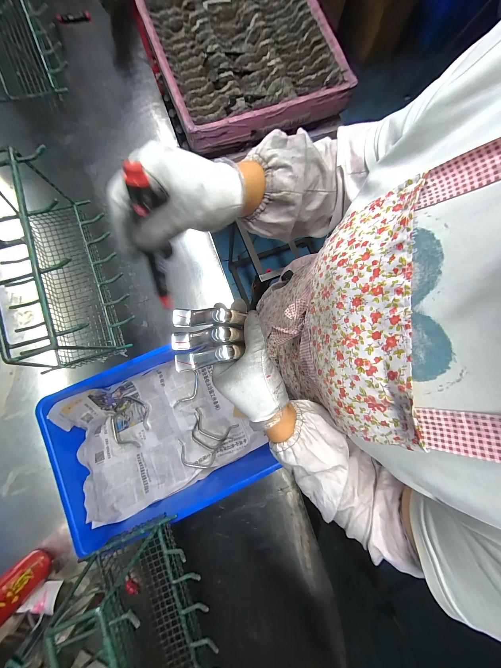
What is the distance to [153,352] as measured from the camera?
1.688 feet

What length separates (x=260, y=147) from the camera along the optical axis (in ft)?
0.745

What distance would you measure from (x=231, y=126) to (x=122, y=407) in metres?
0.857

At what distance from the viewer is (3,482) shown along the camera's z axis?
0.629 metres

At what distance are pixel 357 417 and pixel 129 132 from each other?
1133 millimetres

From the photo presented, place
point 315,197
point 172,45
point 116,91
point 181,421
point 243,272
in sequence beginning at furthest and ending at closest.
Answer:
point 243,272, point 116,91, point 172,45, point 181,421, point 315,197

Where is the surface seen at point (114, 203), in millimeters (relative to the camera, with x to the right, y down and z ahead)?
(-98, -94, 160)

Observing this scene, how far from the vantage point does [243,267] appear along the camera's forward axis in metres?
1.332

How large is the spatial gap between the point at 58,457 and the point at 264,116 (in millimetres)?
1022

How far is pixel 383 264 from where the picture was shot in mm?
173

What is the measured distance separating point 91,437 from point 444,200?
75.7 centimetres

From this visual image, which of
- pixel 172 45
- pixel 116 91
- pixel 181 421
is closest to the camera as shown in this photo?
pixel 181 421

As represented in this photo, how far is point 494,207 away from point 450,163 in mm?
42

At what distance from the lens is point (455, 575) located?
172 millimetres

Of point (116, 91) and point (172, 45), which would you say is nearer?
point (172, 45)

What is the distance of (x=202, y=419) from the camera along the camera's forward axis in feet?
2.011

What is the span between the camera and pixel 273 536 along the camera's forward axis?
2.108 feet

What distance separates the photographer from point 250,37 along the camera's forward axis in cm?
66.7

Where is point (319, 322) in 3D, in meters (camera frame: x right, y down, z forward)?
(0.069, -0.011, 0.222)

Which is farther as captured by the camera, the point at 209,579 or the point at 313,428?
the point at 209,579

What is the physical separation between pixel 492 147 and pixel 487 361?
131 millimetres

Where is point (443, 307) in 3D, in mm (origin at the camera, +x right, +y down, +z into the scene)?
(129, -17, 148)

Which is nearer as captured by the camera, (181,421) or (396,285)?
(396,285)
